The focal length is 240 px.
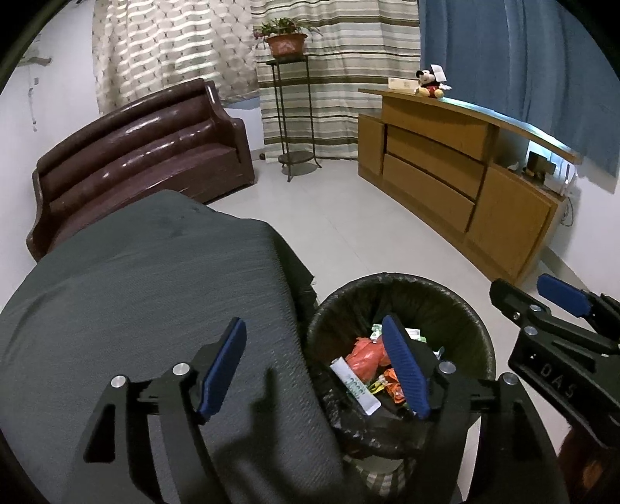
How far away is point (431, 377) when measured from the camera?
0.068m

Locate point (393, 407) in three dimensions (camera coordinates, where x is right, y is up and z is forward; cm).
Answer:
(10.4, -19.0, 25.6)

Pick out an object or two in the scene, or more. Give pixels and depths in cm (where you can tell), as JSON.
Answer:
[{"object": "potted plant", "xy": [285, 39]}, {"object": "brown leather sofa", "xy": [139, 154], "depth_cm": 137.2}, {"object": "plush toy", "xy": [428, 83], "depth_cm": 87.8}, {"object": "wooden cabinet", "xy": [445, 171], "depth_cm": 91.1}]

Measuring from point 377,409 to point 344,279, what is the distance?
0.734 m

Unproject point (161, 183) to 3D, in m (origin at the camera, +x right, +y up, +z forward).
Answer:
(-1.000, 0.507, 1.268)

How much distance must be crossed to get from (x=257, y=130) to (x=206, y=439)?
231.4 centimetres

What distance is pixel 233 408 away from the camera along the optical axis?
124mm

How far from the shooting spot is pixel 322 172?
1779 millimetres

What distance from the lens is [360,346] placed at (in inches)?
11.93

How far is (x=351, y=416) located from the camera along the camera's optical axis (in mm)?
187

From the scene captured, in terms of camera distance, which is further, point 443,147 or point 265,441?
point 443,147

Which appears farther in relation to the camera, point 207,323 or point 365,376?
point 365,376

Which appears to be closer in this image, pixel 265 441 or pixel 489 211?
pixel 265 441

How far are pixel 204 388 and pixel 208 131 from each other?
2069 millimetres

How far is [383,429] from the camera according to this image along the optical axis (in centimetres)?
18.2

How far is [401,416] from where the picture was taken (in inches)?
8.99

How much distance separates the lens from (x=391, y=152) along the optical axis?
4.023ft

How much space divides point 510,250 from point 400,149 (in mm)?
782
